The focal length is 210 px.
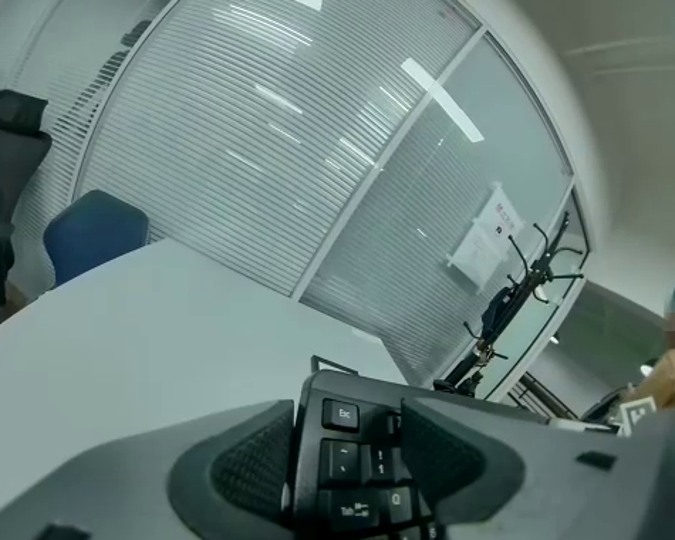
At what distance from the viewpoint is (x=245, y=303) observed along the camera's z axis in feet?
2.016

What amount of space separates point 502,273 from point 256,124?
135.8 centimetres

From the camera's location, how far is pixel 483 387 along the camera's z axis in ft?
4.833

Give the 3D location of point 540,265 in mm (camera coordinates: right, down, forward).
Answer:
(896, -43, 729)

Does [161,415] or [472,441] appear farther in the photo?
[161,415]

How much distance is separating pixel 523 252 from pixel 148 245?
5.707ft

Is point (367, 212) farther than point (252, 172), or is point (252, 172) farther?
point (367, 212)

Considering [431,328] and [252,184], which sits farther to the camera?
[431,328]

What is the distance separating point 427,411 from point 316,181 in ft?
2.540

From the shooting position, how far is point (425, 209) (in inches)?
33.61

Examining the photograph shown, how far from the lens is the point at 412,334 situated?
1043mm

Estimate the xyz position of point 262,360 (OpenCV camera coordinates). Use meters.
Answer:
(-0.170, 0.200, 0.439)

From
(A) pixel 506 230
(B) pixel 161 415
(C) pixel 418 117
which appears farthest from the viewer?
(A) pixel 506 230

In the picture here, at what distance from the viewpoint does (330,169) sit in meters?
0.741

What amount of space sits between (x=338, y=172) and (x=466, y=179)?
57.9 cm

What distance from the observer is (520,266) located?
3.389ft

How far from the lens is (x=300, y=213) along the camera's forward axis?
0.768m

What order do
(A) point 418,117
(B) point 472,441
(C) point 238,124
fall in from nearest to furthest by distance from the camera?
(B) point 472,441 → (C) point 238,124 → (A) point 418,117

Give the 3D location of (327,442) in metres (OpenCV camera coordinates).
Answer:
(-0.006, 0.085, 0.086)

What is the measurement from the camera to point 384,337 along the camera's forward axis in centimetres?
101.4

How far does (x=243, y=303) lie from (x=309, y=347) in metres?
0.237

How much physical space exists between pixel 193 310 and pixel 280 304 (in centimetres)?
32.1

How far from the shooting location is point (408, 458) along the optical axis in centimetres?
8.3
